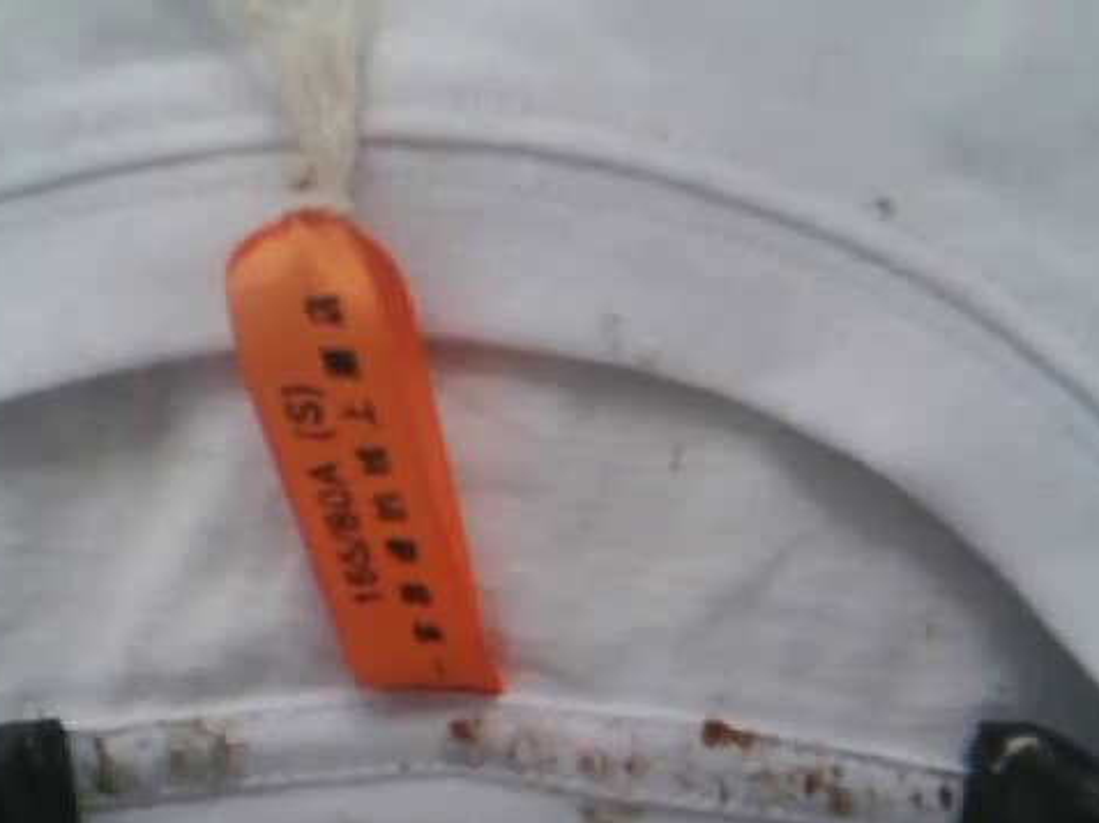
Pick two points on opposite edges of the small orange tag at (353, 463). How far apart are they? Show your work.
Real size ≈ 1.3 cm
Endpoints: (285, 481), (443, 441)
Size in pixels = √((443 - 285)² + (481 - 441)²) = 163 px
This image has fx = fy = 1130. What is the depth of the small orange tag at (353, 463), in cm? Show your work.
Depth = focal length · real size / size in pixels = 1130 · 1.3 / 163 = 9.0 cm
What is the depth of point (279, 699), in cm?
11.2
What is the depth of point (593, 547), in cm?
10.6
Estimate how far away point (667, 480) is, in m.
0.105
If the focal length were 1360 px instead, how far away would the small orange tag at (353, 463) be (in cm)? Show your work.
Depth = focal length · real size / size in pixels = 1360 · 1.3 / 163 = 10.8 cm
